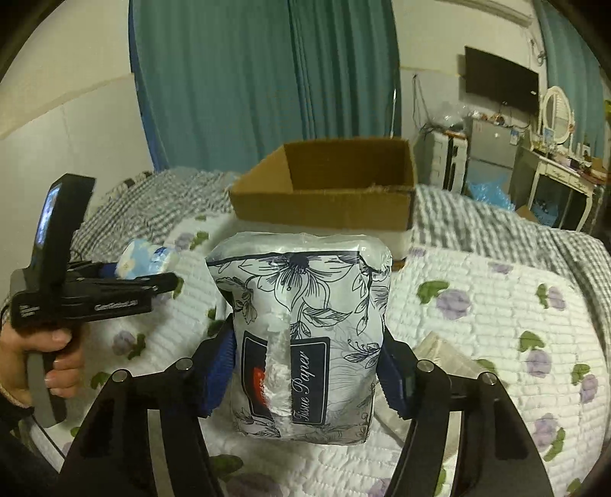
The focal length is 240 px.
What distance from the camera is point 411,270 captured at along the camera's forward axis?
277 mm

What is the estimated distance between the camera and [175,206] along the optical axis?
0.493 m

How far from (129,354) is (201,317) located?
0.125 m

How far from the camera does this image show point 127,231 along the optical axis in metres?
0.387

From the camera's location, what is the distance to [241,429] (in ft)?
0.301

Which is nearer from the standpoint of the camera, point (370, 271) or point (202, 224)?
point (370, 271)

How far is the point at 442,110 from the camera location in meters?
1.301

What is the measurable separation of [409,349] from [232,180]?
0.584 m

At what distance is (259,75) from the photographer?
1275 mm

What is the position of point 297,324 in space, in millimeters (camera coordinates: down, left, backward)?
(26, 3, -87)

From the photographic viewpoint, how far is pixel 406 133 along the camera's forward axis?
1.677m

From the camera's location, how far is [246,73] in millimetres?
1166

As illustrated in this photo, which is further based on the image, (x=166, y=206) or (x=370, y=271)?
(x=166, y=206)

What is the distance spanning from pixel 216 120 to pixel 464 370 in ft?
4.721

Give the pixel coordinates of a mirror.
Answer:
(558, 126)

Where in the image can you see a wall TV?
(500, 80)

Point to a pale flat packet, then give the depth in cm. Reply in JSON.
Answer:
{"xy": [447, 356], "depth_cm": 15.4}

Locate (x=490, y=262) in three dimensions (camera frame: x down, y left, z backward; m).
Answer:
(0.009, -0.263, -0.258)

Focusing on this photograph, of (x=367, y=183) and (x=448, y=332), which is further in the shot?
(x=367, y=183)

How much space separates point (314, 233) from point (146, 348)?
0.262 metres
